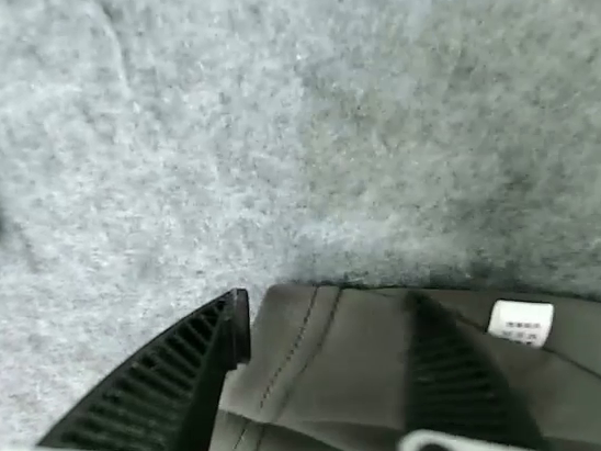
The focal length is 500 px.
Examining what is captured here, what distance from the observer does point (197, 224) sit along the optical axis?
0.14m

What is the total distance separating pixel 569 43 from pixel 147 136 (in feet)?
0.35

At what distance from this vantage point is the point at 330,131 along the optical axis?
132 millimetres

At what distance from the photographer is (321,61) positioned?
12.3cm

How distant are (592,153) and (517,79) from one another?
3.2 cm

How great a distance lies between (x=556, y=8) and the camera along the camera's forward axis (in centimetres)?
11.9

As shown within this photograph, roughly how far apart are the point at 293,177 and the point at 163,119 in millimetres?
38

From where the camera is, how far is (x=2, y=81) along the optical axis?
12.4cm

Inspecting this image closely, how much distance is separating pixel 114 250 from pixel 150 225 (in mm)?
15

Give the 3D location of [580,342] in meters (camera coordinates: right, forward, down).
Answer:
(0.079, 0.147, 0.033)

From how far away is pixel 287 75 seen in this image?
12.4cm

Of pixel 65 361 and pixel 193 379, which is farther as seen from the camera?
pixel 65 361

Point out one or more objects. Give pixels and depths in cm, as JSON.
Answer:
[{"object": "white tag", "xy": [521, 322], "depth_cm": 14.5}]

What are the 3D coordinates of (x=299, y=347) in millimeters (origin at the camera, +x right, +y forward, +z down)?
(0, 148, 36)

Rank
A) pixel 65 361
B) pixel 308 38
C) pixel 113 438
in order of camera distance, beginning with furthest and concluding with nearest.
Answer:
pixel 65 361 > pixel 308 38 > pixel 113 438

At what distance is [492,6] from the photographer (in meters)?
0.12

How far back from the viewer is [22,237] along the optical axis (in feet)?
0.48
